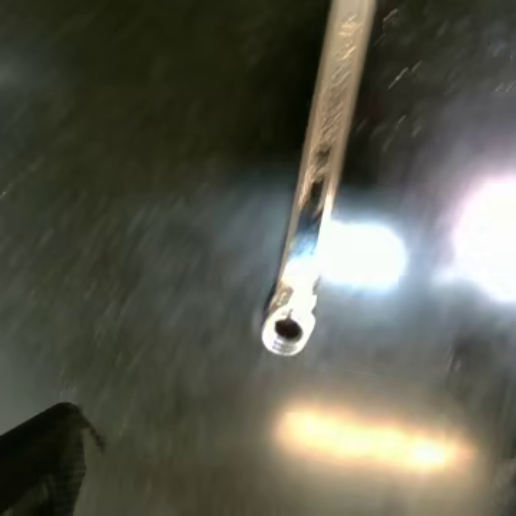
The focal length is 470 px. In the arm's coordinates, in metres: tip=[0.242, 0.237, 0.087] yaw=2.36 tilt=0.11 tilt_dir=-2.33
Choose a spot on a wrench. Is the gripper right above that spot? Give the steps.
Wrench: pixel (321, 158)
Spot straight below the gripper: (312, 283)
Gap right in the picture ≈ 0.004 m
Gap up in the picture ≈ 0.045 m
Picture right, in the arm's axes = (cos(yaw), sin(yaw)) = (cos(2.36), sin(2.36)) = (-0.710, 0.704)
Picture up, in the arm's axes = (-sin(yaw), cos(yaw)) = (-0.704, -0.710)
Move = gap right * picture right + gap up * picture up = 0.004 * (-0.710, 0.704) + 0.045 * (-0.704, -0.710) = (-0.035, -0.029) m
Target = tip + move = (0.242, 0.237) + (-0.035, -0.029) = (0.207, 0.208) m
Distance to move = sqrt((-0.035)^2 + (-0.029)^2) = 0.045 m
Lined up (within 0.02 m)? 0.045 >= 0.02, so no
